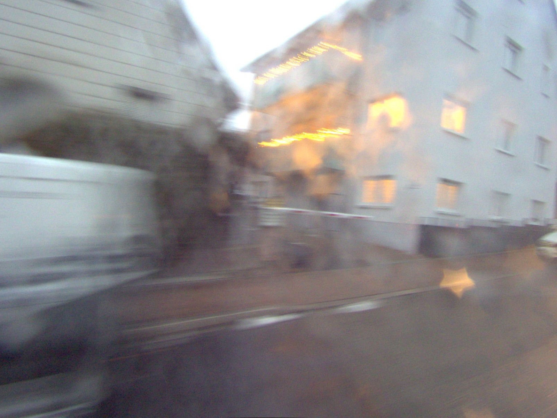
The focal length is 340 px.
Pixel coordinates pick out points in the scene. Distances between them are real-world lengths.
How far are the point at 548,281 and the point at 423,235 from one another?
303 cm

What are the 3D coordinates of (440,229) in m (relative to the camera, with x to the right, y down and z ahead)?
(4.84, 0.59, 10.41)

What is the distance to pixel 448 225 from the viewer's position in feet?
37.2

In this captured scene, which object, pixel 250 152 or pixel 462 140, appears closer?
pixel 250 152

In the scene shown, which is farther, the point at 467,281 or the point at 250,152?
the point at 467,281

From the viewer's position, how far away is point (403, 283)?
7.18 metres

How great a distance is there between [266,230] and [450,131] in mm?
7591

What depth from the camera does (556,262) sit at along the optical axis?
8650mm

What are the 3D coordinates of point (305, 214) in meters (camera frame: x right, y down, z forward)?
(0.67, 0.12, 8.60)

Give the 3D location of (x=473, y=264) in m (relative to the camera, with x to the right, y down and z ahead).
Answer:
(5.31, 1.46, 9.51)

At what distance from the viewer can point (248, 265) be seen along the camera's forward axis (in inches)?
286

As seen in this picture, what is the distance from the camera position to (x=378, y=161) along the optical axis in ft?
38.7

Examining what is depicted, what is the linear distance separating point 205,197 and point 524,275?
26.9 feet

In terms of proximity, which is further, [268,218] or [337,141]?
[337,141]

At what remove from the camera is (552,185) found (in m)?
17.0

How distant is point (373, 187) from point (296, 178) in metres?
4.14

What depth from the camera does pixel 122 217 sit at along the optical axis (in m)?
2.23

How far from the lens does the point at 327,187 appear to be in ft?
45.3

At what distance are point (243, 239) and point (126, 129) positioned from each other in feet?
11.5

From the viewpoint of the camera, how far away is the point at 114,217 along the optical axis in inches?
88.5

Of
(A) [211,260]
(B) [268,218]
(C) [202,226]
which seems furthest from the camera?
(B) [268,218]

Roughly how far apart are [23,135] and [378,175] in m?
10.1

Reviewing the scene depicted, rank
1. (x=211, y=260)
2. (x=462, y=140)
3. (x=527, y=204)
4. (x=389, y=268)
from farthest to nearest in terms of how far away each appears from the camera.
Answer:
(x=527, y=204) > (x=462, y=140) > (x=389, y=268) > (x=211, y=260)
